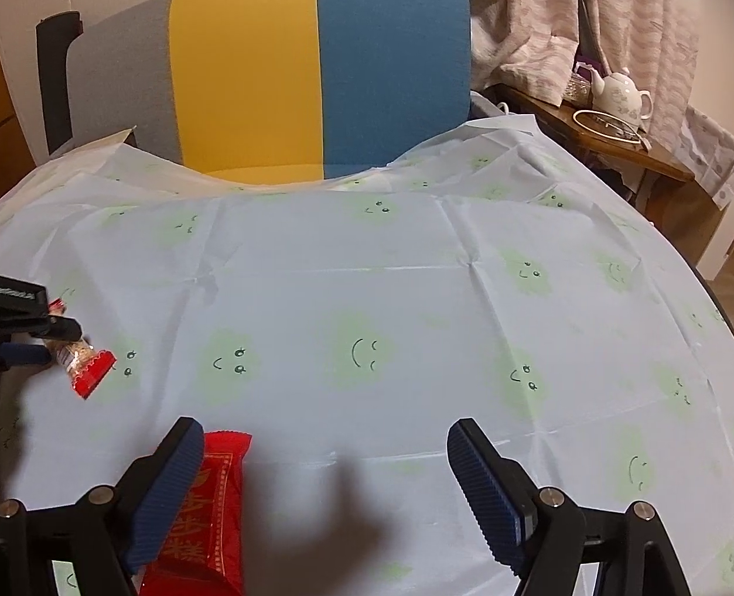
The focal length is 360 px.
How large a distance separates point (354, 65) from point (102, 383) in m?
0.828

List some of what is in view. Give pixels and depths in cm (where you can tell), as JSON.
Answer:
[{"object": "red packet", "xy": [211, 534], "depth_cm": 15.1}, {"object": "striped chair", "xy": [270, 71], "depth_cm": 72.2}, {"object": "white teapot", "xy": [621, 95]}]

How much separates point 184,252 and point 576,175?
616 millimetres

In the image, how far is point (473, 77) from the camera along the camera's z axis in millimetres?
877

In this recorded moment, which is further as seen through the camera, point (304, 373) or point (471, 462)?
point (304, 373)

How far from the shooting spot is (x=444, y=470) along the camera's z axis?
0.656 feet

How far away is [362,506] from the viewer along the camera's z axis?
0.183 m

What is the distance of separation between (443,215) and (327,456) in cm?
28.5

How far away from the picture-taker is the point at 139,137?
30.08 inches

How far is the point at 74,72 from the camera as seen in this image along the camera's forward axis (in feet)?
2.032

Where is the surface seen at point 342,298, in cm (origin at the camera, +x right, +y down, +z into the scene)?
(-2.0, 0.1, 29.6)

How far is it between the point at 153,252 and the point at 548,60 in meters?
1.086

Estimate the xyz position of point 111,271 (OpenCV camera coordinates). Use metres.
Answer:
(-0.260, -0.031, 0.303)

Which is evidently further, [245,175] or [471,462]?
[245,175]

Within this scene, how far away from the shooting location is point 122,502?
59mm

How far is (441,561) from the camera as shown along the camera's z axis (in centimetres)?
16.0

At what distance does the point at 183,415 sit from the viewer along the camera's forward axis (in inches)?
8.37

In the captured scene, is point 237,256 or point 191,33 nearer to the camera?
point 237,256
